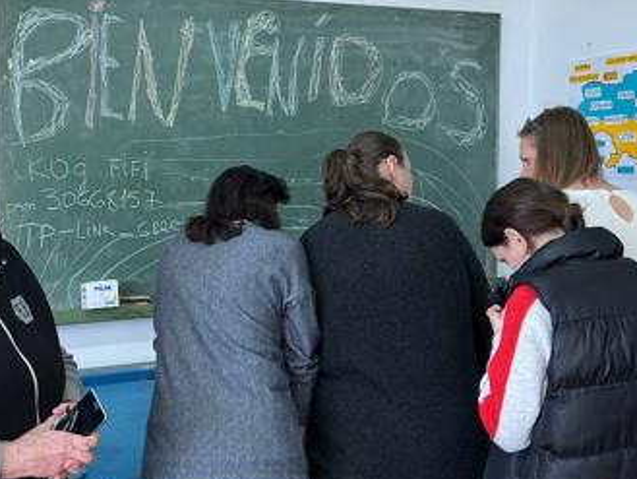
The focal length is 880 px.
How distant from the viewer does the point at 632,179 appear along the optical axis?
3375 mm

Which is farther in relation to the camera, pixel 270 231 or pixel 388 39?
pixel 388 39

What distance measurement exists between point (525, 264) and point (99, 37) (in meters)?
1.99

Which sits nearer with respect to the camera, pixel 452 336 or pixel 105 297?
pixel 452 336

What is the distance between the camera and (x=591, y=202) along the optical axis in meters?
2.18

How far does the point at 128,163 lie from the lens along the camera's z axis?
10.4 ft

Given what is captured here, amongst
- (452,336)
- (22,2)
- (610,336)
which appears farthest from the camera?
(22,2)

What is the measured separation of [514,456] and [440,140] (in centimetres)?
230

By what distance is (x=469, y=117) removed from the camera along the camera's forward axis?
12.5ft

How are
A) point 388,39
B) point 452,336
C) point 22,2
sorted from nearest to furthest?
point 452,336, point 22,2, point 388,39

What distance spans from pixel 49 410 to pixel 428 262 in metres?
0.79

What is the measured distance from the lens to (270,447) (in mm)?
1794

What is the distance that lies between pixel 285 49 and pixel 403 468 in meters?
2.02

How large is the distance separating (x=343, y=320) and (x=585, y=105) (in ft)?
6.99

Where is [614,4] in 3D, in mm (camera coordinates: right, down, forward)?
(1135, -899, 3436)

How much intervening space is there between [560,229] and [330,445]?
67cm

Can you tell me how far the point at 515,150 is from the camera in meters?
3.96

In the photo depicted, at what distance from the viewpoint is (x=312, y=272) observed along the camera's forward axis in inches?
74.8

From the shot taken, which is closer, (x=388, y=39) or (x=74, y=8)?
(x=74, y=8)

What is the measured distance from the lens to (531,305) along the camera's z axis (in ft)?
5.10

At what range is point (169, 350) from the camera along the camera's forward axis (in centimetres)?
186

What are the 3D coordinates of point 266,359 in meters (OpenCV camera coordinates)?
(-0.11, 0.25, 1.81)

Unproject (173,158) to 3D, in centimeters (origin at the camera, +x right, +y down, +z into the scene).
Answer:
(-53, -30, 323)
